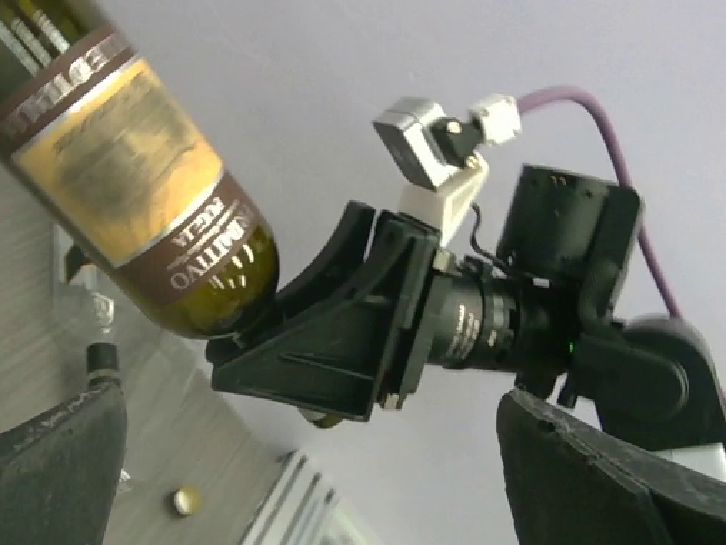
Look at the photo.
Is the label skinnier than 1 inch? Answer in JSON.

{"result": false}

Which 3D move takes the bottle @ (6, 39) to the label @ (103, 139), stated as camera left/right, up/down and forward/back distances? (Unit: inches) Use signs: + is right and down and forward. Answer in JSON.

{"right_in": 1.1, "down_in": 1.2, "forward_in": 0.7}

